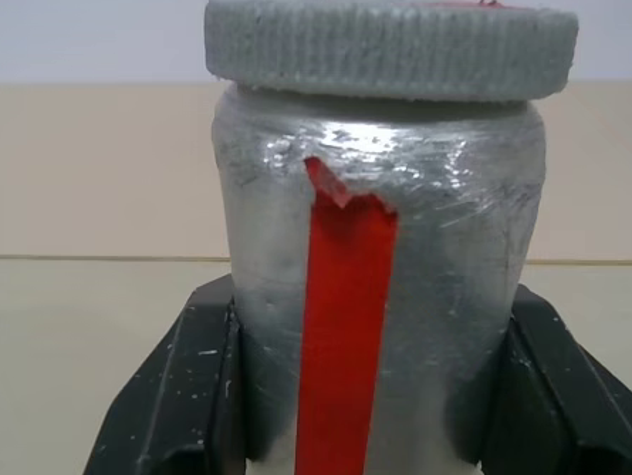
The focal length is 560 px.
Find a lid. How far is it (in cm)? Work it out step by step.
Pixel: (320, 43)
Edges: (205, 38), (573, 54)
Apparent size = sqrt((573 - 205)**2 + (54 - 38)**2) = 368 px
Real size ~ 4.2 cm
Depth = focal length * real size / apparent size = 560 * 4.2 / 368 = 6.4 cm
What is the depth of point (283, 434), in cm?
7.6
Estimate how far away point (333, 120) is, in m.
0.061
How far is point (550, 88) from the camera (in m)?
0.062
